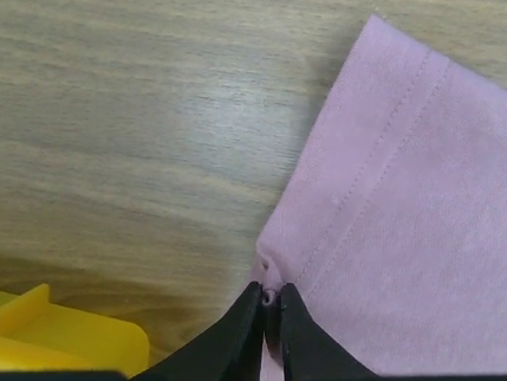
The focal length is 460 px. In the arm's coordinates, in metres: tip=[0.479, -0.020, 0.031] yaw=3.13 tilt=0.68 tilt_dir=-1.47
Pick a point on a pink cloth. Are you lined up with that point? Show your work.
Pink cloth: at (456, 232)
Going straight down, the gripper lands at: (274, 283)
Gap right in the picture ≈ 0.060 m
Gap up in the picture ≈ 0.019 m
Picture right, in the arm's axes = (cos(yaw), sin(yaw)) = (cos(3.13), sin(3.13)) = (-1.000, 0.012)
Picture up, in the arm's axes = (-sin(yaw), cos(yaw)) = (-0.012, -1.000)
Move = gap right * picture right + gap up * picture up = 0.060 * (-1.000, 0.012) + 0.019 * (-0.012, -1.000) = (-0.060, -0.018) m
Goal = tip + move = (0.479, -0.020) + (-0.060, -0.018) = (0.419, -0.038) m
Length of the move = sqrt((-0.060)^2 + (-0.018)^2) = 0.063 m
Lined up (within 0.02 m)? 0.063 >= 0.02, so no
